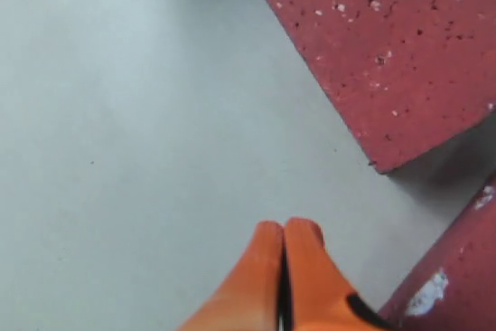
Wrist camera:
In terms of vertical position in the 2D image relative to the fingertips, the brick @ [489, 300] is further down.
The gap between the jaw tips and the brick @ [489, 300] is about 67 millimeters.
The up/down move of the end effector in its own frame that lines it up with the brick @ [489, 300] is 23 millimeters down.
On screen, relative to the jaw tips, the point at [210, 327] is lower.
